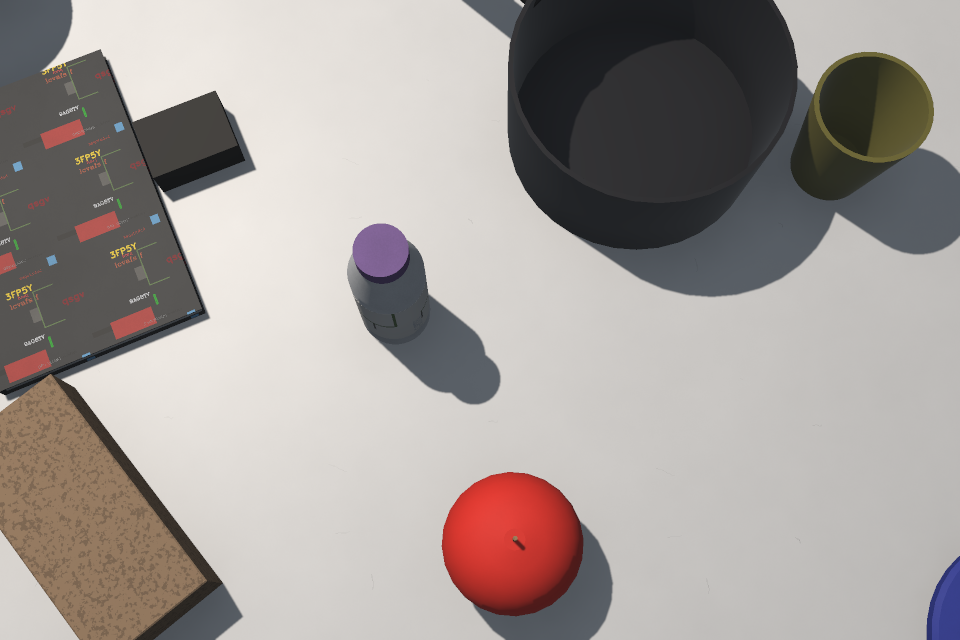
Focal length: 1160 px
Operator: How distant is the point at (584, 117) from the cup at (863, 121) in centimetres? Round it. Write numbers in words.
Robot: Eighteen centimetres.
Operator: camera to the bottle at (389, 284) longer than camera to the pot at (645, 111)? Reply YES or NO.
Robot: NO.
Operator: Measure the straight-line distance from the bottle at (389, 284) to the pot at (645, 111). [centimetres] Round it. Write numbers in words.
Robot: Twenty-four centimetres.
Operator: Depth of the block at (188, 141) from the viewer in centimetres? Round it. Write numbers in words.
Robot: Seventy-four centimetres.
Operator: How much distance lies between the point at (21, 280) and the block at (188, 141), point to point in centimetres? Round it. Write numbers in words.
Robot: Fourteen centimetres.
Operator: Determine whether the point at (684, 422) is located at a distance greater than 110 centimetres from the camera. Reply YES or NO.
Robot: NO.
